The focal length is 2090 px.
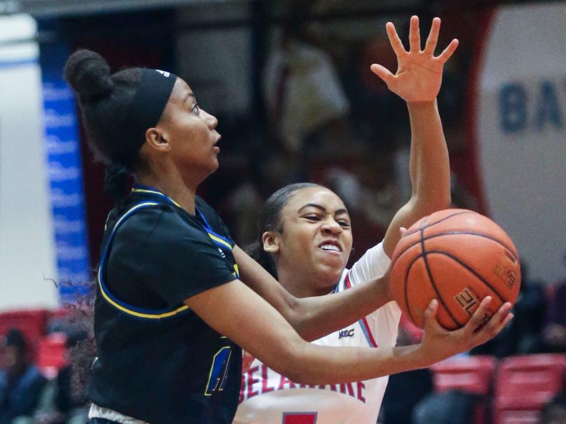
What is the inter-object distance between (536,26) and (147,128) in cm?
1373

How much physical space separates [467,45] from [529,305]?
4437 millimetres

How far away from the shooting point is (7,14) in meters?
18.9

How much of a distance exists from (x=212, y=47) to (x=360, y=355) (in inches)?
688

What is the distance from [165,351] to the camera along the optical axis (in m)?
5.09

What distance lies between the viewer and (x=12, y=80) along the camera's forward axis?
2131 centimetres

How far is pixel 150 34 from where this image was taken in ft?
70.0

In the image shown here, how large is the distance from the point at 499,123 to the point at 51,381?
5917 millimetres

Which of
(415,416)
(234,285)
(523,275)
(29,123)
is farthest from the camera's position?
(29,123)

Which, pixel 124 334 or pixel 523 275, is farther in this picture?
pixel 523 275

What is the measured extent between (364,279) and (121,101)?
153 centimetres

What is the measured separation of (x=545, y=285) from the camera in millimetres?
17603

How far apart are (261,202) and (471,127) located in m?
2.60

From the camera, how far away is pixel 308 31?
2100cm

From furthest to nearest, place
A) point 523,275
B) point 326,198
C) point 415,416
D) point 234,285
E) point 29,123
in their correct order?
point 29,123 > point 523,275 > point 415,416 > point 326,198 > point 234,285

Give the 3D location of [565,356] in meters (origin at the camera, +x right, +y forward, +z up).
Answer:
(1.86, 13.76, -0.95)

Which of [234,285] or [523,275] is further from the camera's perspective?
[523,275]

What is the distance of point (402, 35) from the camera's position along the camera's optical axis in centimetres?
2007

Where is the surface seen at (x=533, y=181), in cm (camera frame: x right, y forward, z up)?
(228, 1906, 28)

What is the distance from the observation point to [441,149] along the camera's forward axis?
5.86 m

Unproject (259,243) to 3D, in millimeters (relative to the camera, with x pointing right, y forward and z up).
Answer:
(-84, 7379, -113)

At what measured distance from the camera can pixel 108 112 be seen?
526 cm

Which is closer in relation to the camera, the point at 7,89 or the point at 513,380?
the point at 513,380
